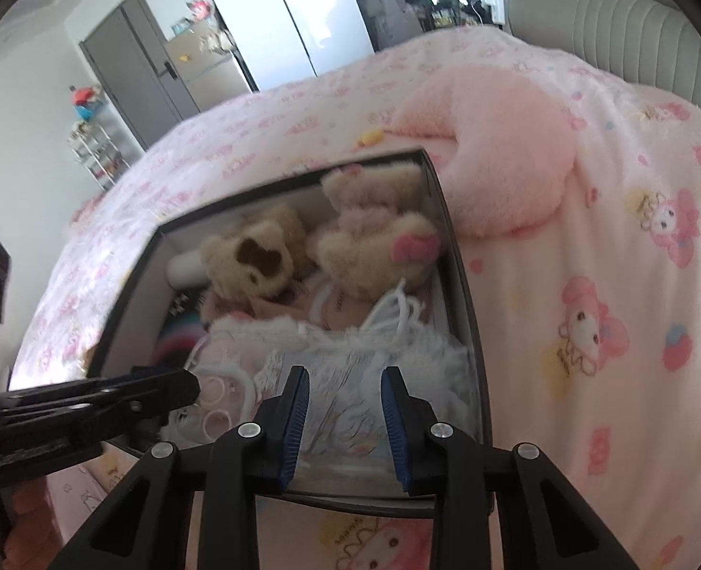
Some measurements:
- point column 552, row 287 observed depth: 20.2 cm
- spatial distance point column 552, row 287 to point column 243, row 219: 27.9 cm
- depth at point column 243, row 219: 26.0 cm
- line length point column 435, row 398 to point column 125, row 263: 61.2 cm
- point column 125, row 263 minus point column 435, row 398 depth: 34.7 cm
